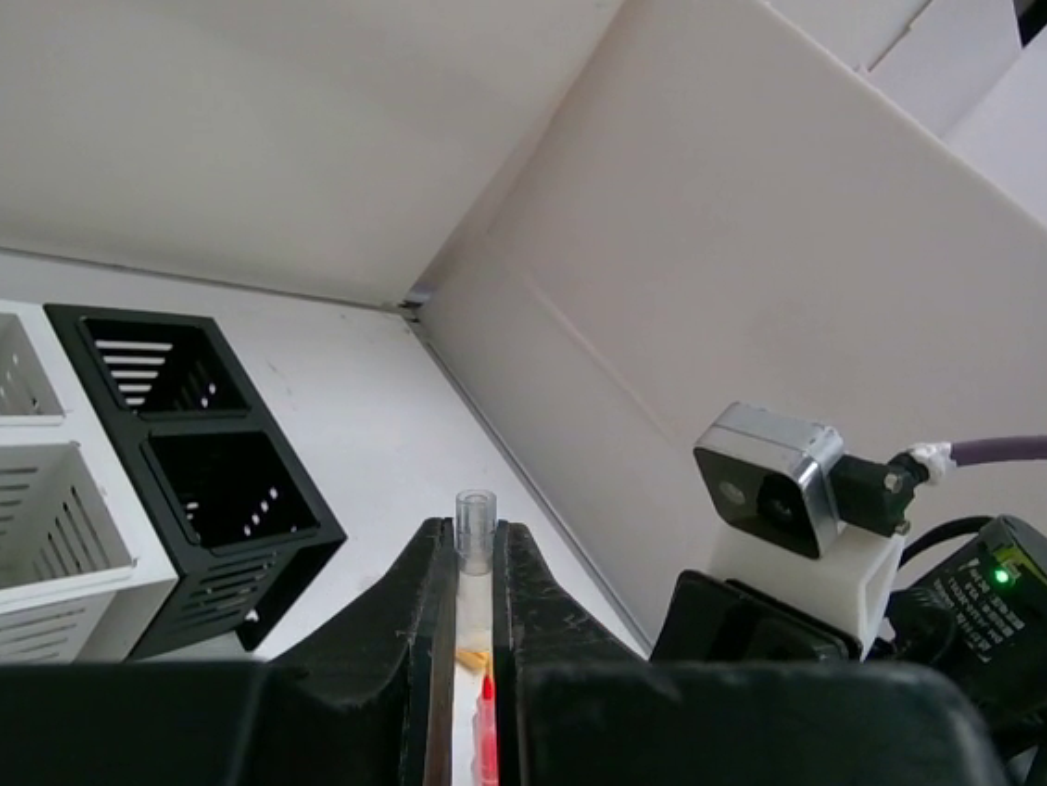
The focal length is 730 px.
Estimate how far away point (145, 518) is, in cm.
35.0
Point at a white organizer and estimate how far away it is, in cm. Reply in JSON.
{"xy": [41, 564], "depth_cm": 38.4}
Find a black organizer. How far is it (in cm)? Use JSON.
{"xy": [193, 449], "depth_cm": 41.7}
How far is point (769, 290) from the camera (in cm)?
75.9
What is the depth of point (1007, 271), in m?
0.631
